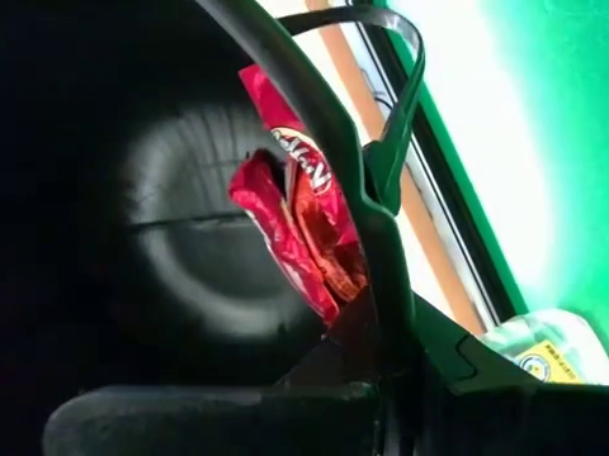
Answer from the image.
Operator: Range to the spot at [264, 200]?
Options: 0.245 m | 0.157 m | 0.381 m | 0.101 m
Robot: 0.157 m
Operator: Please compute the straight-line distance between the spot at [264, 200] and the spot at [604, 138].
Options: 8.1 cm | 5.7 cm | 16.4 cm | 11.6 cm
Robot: 16.4 cm
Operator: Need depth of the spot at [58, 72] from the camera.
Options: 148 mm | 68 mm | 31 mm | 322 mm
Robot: 148 mm
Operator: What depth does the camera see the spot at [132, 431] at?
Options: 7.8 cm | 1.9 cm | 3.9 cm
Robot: 3.9 cm
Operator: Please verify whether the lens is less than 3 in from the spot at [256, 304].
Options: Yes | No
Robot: No
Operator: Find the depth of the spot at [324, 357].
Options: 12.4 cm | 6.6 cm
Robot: 6.6 cm
